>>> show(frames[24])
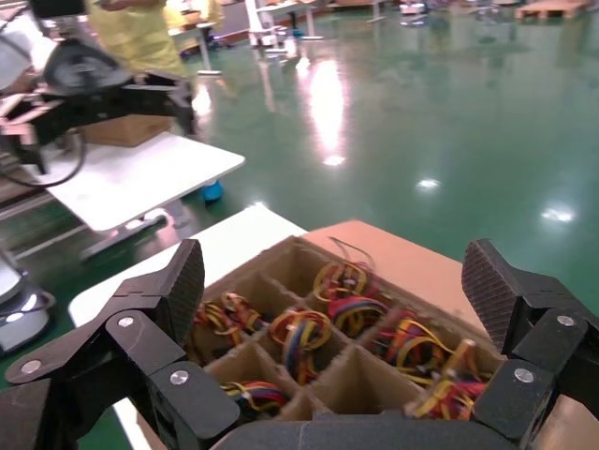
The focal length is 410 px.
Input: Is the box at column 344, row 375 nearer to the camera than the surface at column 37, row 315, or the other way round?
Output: The box at column 344, row 375.
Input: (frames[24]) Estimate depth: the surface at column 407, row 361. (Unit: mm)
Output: Roughly 418mm.
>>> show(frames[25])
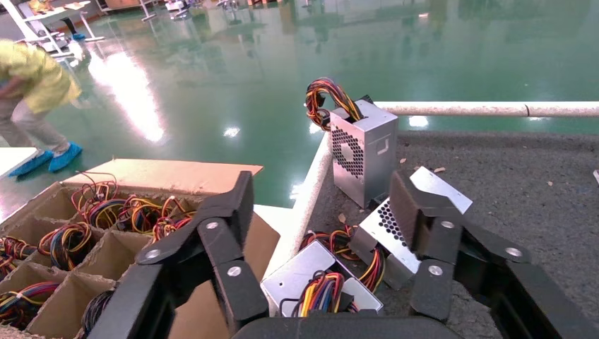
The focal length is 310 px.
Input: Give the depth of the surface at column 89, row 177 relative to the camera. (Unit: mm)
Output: Roughly 625mm.
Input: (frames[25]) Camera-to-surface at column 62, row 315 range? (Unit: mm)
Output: Roughly 418mm.
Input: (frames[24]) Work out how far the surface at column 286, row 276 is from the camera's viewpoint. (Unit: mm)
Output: Roughly 610mm.
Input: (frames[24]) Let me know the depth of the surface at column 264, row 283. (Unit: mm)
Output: Roughly 572mm.
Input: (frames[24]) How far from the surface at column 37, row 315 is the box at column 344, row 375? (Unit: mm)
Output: Roughly 1633mm.
